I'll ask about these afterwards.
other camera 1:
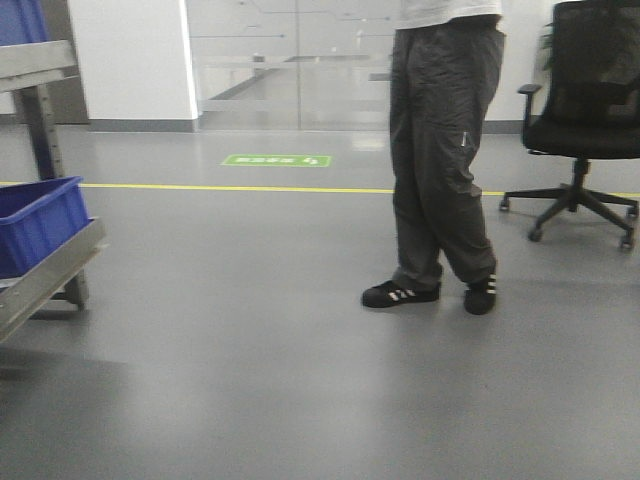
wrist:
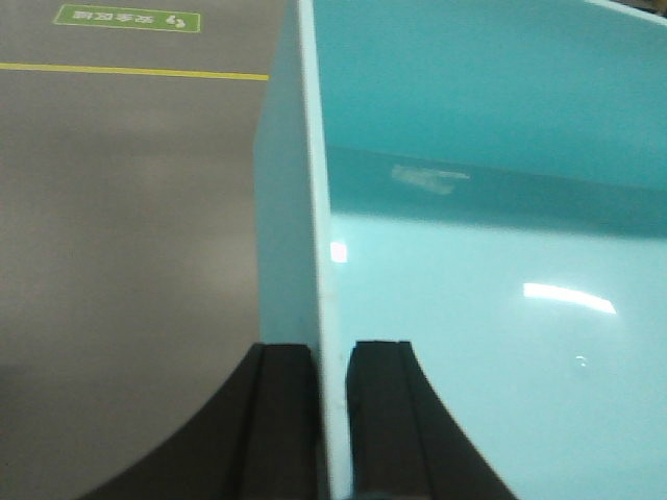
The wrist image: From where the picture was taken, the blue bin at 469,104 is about 20.7 centimeters away.
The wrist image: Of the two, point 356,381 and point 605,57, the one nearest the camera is point 356,381.
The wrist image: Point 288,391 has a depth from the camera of 9.5 centimeters.
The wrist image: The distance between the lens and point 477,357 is 19.8 centimeters.
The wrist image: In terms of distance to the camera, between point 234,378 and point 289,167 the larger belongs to point 289,167.
